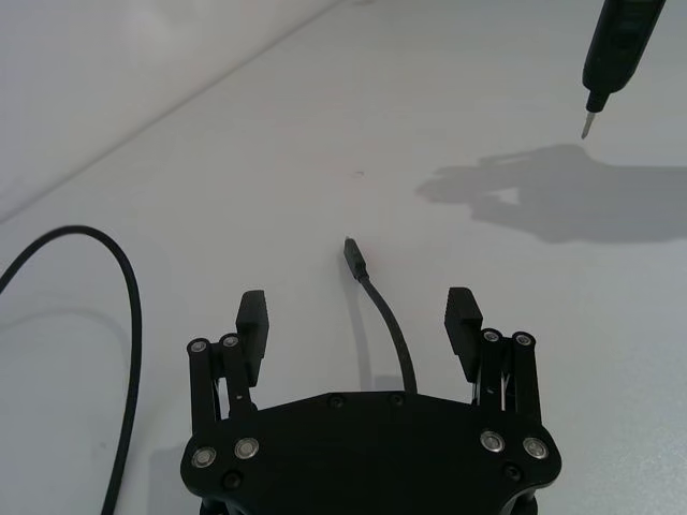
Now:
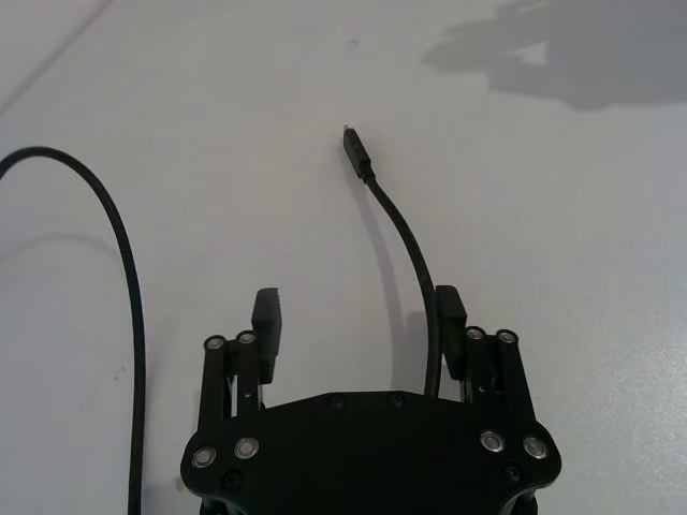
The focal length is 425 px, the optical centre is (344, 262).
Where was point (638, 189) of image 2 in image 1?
[599, 312]
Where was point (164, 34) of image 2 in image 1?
[199, 150]
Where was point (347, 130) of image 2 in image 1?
[347, 240]
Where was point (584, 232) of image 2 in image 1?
[553, 345]
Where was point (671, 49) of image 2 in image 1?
[619, 204]
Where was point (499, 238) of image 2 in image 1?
hidden
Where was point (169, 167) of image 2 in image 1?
[183, 257]
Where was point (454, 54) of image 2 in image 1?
[444, 189]
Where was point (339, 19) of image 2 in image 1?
[350, 154]
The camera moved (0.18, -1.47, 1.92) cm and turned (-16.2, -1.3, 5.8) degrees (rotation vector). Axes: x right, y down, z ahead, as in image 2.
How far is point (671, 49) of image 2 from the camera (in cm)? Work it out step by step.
In image 1: (619, 204)
Lens distortion: small
Without the rotation = (619, 204) rotated by (16.2, 1.3, -5.8) degrees = (646, 39)
Disparity in x = 646 - 671 = -25 px
Pixels from centre = 646 - 344 = 302 px
Depth = (focal length * move right - pixels from centre * move ahead) / disparity = (425 * 0.18 - 302 * 1.92) / (-25) = (76.5 - 579.84) / (-25) = -503.34 / (-25) = 20.1 cm
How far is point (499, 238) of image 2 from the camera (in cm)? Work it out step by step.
In image 1: hidden, so can't triangulate
Estimated depth ≈ 19.0 cm
